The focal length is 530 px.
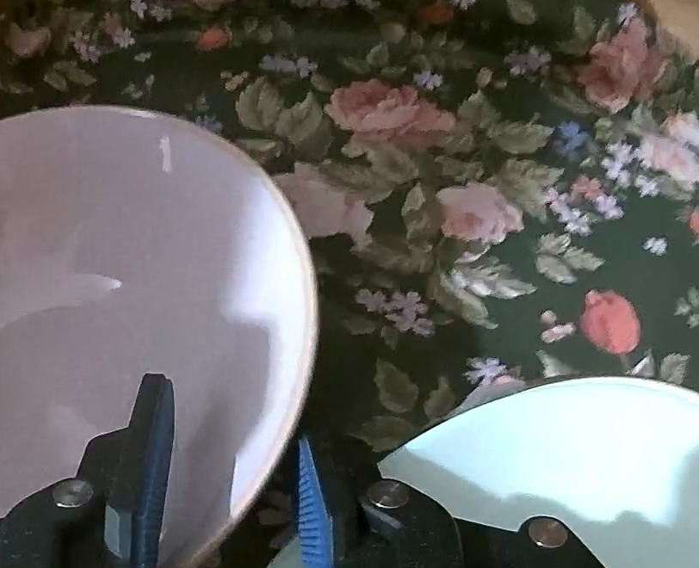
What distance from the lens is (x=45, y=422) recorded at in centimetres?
13.8

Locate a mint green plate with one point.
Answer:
(678, 542)

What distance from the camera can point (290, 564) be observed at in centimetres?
10.1

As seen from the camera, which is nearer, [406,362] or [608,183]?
[406,362]

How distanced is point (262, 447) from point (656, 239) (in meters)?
0.202

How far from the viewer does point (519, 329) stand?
184mm

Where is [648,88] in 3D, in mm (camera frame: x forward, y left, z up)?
(269, -187, 110)

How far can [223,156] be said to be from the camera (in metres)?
0.140

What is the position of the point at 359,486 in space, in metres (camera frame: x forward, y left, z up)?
(0.084, -0.003, -0.033)

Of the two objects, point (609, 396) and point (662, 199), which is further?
point (662, 199)

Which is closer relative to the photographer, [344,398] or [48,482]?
[48,482]

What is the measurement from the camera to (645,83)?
0.265m

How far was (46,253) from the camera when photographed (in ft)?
0.502

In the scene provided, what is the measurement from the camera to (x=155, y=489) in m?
0.079

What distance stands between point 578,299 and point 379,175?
96 mm

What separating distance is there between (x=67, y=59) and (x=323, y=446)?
278mm

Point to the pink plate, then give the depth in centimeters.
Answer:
(61,315), 15.4 centimeters

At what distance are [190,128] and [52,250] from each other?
0.062 meters

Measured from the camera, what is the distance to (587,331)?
185 millimetres
